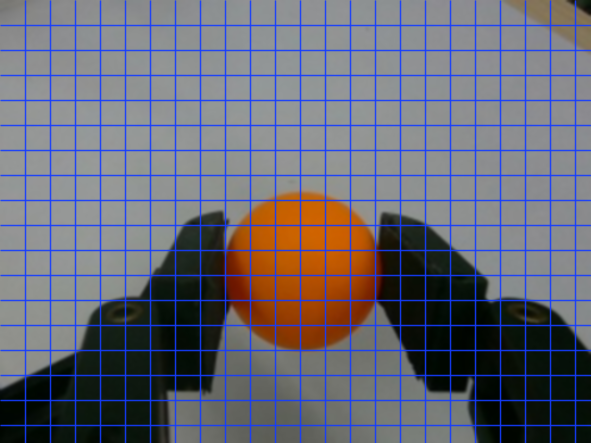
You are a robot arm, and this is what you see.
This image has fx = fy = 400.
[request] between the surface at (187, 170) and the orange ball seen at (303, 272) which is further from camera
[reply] surface at (187, 170)
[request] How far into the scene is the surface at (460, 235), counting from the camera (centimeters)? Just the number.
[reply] 20.3
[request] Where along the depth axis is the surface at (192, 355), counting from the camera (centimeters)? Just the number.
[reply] 7.0
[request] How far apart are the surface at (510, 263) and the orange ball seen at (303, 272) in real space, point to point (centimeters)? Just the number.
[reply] 16.2
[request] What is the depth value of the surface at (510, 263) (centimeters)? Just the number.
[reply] 20.1
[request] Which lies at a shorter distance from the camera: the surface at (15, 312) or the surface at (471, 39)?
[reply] surface at (15, 312)
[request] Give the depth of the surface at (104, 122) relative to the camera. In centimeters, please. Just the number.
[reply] 19.6
